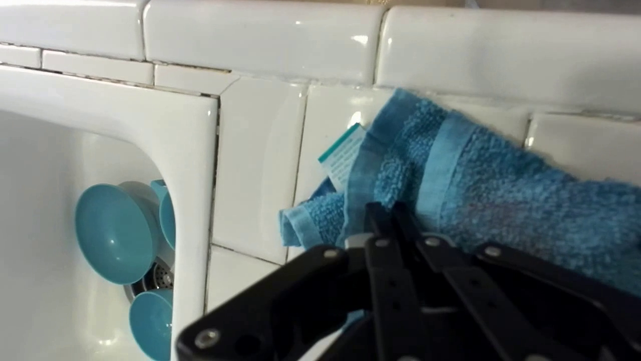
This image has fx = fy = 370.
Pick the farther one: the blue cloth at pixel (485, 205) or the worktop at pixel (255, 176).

The worktop

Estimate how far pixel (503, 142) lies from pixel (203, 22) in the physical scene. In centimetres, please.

18.0cm

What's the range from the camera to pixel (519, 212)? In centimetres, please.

14.9cm

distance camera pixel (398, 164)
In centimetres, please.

16.9cm

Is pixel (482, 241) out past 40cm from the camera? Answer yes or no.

No

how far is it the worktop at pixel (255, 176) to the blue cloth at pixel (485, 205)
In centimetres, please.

13.0cm

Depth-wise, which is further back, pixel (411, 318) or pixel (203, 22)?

Pixel (203, 22)

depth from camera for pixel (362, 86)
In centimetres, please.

19.0cm

